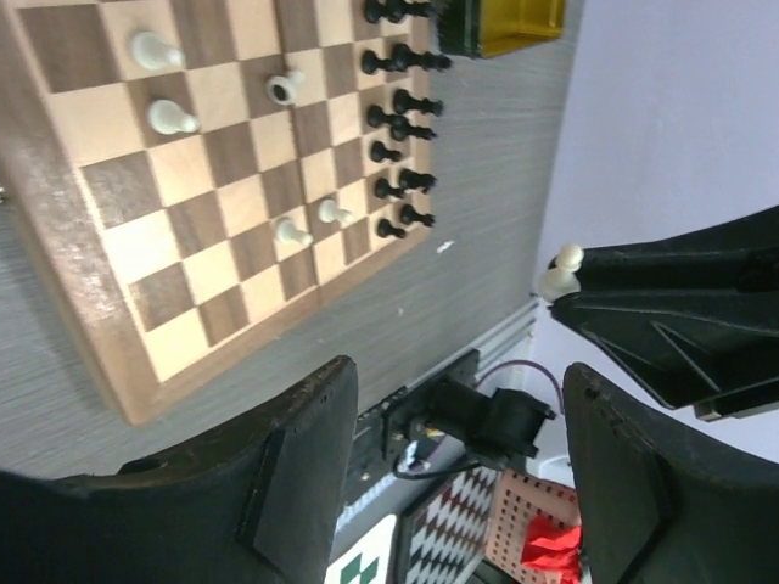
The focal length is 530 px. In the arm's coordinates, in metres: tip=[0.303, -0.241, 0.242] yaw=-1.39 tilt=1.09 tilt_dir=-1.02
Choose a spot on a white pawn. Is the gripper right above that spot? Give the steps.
White pawn: pixel (171, 121)
Spot straight below the gripper: (76, 222)
Offset right in the picture ≈ 0.050 m
Offset up in the picture ≈ 0.036 m
Picture right, in the arm's axes = (cos(yaw), sin(yaw)) = (cos(-1.39), sin(-1.39)) = (0.180, -0.984)
Picture up, in the arm's axes = (-sin(yaw), cos(yaw)) = (0.984, 0.180)
Move = offset right × picture right + offset up × picture up = 0.050 × (0.180, -0.984) + 0.036 × (0.984, 0.180) = (0.044, -0.043) m
New position = tip + move = (0.303, -0.241) + (0.044, -0.043) = (0.347, -0.284) m
Length of the move = √(0.044² + (-0.043)²) = 0.062 m
Lined up (within 0.02 m)? 0.062 ≥ 0.02, so no
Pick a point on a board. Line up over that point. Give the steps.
Board: pixel (180, 288)
Spot straight below the gripper: (76, 222)
Offset right in the picture ≈ 0.037 m
Offset up in the picture ≈ -0.054 m
Picture right, in the arm's axes = (cos(yaw), sin(yaw)) = (cos(-1.39), sin(-1.39)) = (0.180, -0.984)
Picture up, in the arm's axes = (-sin(yaw), cos(yaw)) = (0.984, 0.180)
Move = offset right × picture right + offset up × picture up = 0.037 × (0.180, -0.984) + (-0.054) × (0.984, 0.180) = (-0.046, -0.046) m
New position = tip + move = (0.303, -0.241) + (-0.046, -0.046) = (0.257, -0.287) m
Length of the move = √((-0.046)² + (-0.046)²) = 0.065 m
Lined up before the move (within 0.02 m)? 0.065 ≥ 0.02, so no
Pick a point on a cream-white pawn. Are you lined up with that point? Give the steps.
Cream-white pawn: pixel (331, 213)
Spot straight below the gripper: (76, 222)
Offset right in the picture ≈ 0.146 m
Offset up in the picture ≈ -0.046 m
Picture right, in the arm's axes = (cos(yaw), sin(yaw)) = (cos(-1.39), sin(-1.39)) = (0.180, -0.984)
Picture up, in the arm's axes = (-sin(yaw), cos(yaw)) = (0.984, 0.180)
Move = offset right × picture right + offset up × picture up = 0.146 × (0.180, -0.984) + (-0.046) × (0.984, 0.180) = (-0.019, -0.152) m
New position = tip + move = (0.303, -0.241) + (-0.019, -0.152) = (0.284, -0.393) m
Length of the move = √((-0.019)² + (-0.152)²) = 0.153 m
Lined up (within 0.02 m)? 0.153 ≥ 0.02, so no
